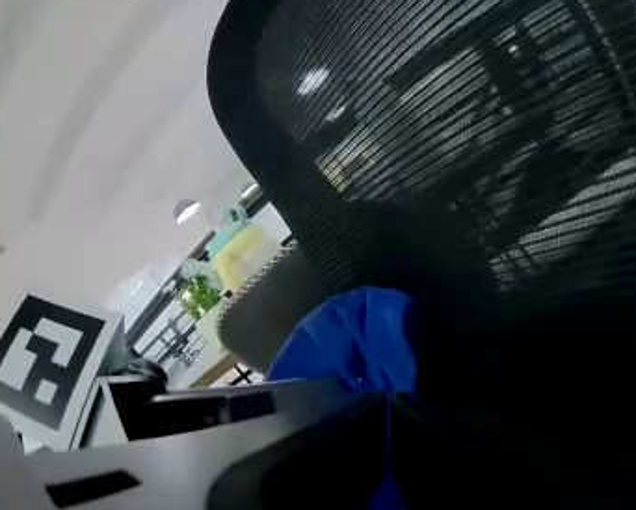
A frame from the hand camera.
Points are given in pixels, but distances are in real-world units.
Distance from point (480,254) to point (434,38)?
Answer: Going straight from point (434,38) to point (480,254) covers 111 mm.
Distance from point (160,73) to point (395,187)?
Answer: Going straight from point (395,187) to point (160,73) covers 4536 mm.
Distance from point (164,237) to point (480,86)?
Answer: Going straight from point (480,86) to point (164,237) covers 7483 mm.
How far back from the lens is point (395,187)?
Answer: Point (395,187) is at a depth of 153 mm.
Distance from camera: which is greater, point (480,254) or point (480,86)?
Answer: Of point (480,254) and point (480,86), the one sitting further away is point (480,254).
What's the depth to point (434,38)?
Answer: The distance from the camera to point (434,38) is 104 mm.
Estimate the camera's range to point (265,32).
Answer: Along the camera's viewing axis, point (265,32) is 175 mm out.
